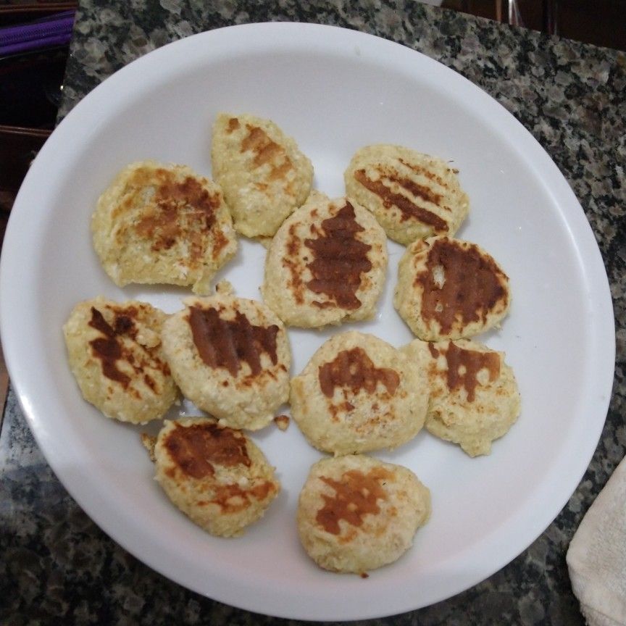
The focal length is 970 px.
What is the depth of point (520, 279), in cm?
45.3
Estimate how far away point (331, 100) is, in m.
0.443
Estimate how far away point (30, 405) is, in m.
0.351
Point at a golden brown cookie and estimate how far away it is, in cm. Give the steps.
Position in the image: (229, 359)
Opposite edges: (185, 299), (274, 415)
Size in pixels = √((274 - 185)² + (415 - 299)²) = 146 px
Actual size ≈ 5.9 cm
Depth = focal length · actual size / size in pixels = 970 · 5.9 / 146 = 39.2 cm
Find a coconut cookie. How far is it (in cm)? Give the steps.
Position in the image: (162, 227)
Opposite edges: (94, 213), (236, 242)
Size in pixels = √((236 - 94)² + (242 - 213)²) = 145 px
Actual size ≈ 6.1 cm
Depth = focal length · actual size / size in pixels = 970 · 6.1 / 145 = 40.8 cm
